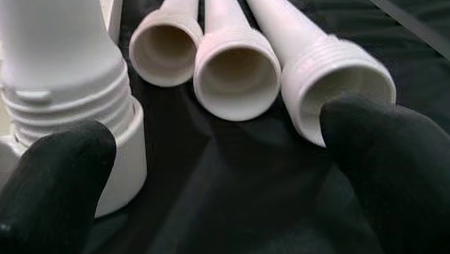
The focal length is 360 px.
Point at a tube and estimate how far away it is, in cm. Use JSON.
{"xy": [233, 82], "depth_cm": 24.6}
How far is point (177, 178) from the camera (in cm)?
18.1
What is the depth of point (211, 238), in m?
0.147
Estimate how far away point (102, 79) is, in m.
0.137
